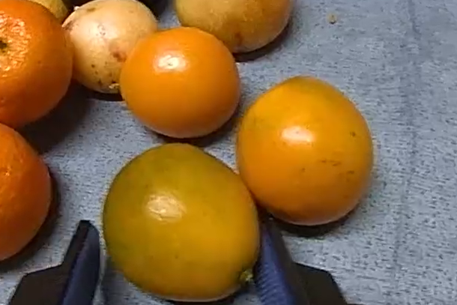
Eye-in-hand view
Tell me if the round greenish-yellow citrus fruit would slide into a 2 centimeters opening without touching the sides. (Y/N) N
